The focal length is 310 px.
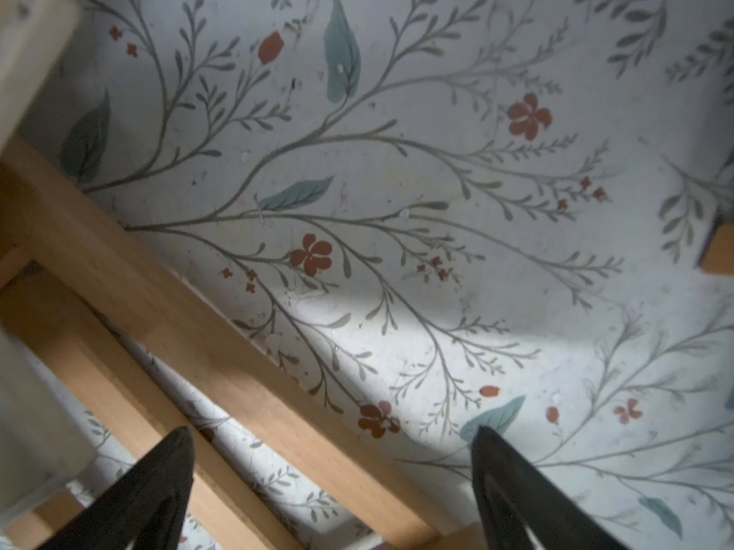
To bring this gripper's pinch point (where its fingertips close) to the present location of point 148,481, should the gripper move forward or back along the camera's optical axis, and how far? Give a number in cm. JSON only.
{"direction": "back", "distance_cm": 2.7}

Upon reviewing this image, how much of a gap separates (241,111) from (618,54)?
0.439ft

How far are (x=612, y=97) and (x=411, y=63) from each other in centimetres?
7.3

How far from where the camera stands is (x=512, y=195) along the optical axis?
0.405ft

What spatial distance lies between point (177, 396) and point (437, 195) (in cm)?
13.7

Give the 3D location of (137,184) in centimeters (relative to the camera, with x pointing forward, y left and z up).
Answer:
(10.9, 8.7, 3.2)

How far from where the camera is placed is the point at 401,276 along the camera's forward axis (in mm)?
127

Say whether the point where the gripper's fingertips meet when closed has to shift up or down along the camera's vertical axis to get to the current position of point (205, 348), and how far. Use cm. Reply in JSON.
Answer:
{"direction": "up", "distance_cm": 2.7}

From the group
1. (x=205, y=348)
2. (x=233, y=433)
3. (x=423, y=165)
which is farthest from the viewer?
(x=233, y=433)

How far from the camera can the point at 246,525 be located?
132 mm

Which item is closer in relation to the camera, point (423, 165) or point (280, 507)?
point (423, 165)

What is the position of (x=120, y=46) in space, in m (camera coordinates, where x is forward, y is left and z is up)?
(0.098, 0.086, 0.074)

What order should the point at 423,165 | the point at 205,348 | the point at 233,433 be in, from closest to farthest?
the point at 205,348 → the point at 423,165 → the point at 233,433

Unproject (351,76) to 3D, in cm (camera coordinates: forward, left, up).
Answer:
(10.8, 0.6, 6.5)

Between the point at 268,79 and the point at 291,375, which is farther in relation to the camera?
the point at 291,375

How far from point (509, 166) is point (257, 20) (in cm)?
10.2

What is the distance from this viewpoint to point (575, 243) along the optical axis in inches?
5.12

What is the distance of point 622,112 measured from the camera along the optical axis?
12.0cm

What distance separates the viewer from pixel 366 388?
5.41 inches

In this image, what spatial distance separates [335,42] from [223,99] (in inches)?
1.72

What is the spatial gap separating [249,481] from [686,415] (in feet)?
0.660

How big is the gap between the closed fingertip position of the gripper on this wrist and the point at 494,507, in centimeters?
4.5

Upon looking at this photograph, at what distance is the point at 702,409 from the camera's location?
0.153m

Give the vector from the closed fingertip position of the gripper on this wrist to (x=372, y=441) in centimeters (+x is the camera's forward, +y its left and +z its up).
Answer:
(4.9, -1.1, -2.2)

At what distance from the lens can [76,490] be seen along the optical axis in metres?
0.138

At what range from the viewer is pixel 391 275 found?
4.96 inches
